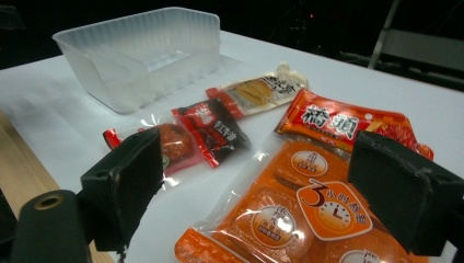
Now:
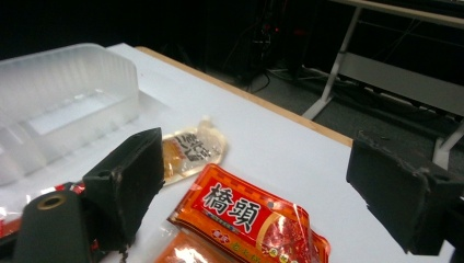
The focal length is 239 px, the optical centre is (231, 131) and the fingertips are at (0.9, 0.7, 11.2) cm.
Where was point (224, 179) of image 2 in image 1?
[318, 101]
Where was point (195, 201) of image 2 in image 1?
[294, 118]
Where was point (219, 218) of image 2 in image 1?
[320, 130]
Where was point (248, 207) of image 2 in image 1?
[347, 120]
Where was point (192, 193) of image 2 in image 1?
[289, 113]
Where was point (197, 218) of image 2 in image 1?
[301, 129]
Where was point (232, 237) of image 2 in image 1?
[338, 141]
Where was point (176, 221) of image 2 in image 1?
[283, 132]
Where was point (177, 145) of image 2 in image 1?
[264, 82]
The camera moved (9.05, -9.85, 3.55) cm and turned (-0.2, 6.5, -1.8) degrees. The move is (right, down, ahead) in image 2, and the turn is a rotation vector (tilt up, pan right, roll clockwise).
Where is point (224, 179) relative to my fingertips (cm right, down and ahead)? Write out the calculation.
Same point in image 1: (318, 101)
Lens distortion: small
With the camera's turn undone = (318, 101) rotated by (0.2, -6.5, 1.8) degrees = (289, 103)
Parallax in y = 103 − 179 = -76 px
Pixels from centre = 103 − 131 = -28 px
Depth = (focal length × move down − pixels from centre × move ahead) / parallax = (239 × (-9.85) − (-28) × 3.55) / (-76) = (-2354.15 − (-99.4)) / (-76) = -2254.75 / (-76) = 29.7 cm
Right of the camera = (x − centre x) × depth / focal length = (224 − 231) × 29.7 / 239 = -0.9 cm
Down from the camera = (y − centre y) × depth / focal length = (179 − 131) × 29.7 / 239 = 6.0 cm
Offset = (right, down, depth) − fingertips = (-0.9, 6.0, 29.7) − (0.9, 0.7, 11.2) = (-1.8, 5.3, 18.5) cm
If I closed now, would that point be between the fingertips? no
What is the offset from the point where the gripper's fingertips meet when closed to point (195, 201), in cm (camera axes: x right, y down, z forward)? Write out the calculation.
Same point in image 1: (294, 118)
Lens distortion: small
With the camera's turn undone = (294, 118) rotated by (0.2, -6.5, 1.8) degrees = (266, 119)
Parallax in y = 119 − 201 = -82 px
Pixels from centre = 119 − 131 = -12 px
Depth = (focal length × move down − pixels from centre × move ahead) / parallax = (239 × (-9.85) − (-12) × 3.55) / (-82) = (-2354.15 − (-42.6)) / (-82) = -2311.55 / (-82) = 28.2 cm
Right of the camera = (x − centre x) × depth / focal length = (195 − 231) × 28.2 / 239 = -4.2 cm
Down from the camera = (y − centre y) × depth / focal length = (201 − 131) × 28.2 / 239 = 8.3 cm
Offset = (right, down, depth) − fingertips = (-4.2, 8.3, 28.2) − (0.9, 0.7, 11.2) = (-5.1, 7.6, 17.0) cm
If I closed now, would that point be between the fingertips? no
